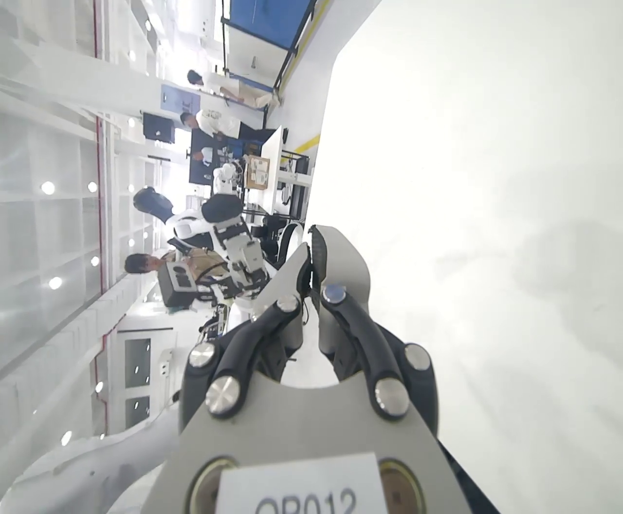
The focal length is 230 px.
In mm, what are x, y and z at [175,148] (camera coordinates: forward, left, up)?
(4961, 3199, 2227)

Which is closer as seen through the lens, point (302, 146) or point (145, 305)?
point (302, 146)

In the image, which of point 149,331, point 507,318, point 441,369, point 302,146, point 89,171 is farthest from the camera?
point 149,331

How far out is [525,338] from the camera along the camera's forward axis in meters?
0.174

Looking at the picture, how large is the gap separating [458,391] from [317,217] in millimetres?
432

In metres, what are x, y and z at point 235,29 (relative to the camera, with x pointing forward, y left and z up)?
(2.902, 1.078, 2.876)

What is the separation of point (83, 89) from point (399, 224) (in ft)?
18.626

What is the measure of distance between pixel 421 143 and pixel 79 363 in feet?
19.998

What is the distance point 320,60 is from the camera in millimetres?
2318

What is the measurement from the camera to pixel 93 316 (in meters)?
4.081

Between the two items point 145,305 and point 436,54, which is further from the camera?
point 145,305

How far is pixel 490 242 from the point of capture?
0.668 ft

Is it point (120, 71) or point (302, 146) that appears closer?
point (302, 146)

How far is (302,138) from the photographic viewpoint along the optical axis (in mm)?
2752

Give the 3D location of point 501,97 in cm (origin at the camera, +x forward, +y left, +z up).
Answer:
(20.2, -17.0, 13.6)

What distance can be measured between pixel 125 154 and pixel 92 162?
636 millimetres

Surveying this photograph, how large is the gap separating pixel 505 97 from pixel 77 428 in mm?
6850

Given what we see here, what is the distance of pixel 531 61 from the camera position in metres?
0.183

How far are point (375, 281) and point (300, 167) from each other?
7.871 ft

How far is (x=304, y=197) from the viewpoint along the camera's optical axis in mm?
2705

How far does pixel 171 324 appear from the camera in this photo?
201.98 inches

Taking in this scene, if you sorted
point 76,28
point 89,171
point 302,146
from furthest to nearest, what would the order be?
point 89,171 > point 76,28 > point 302,146

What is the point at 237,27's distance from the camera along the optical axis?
9.301ft
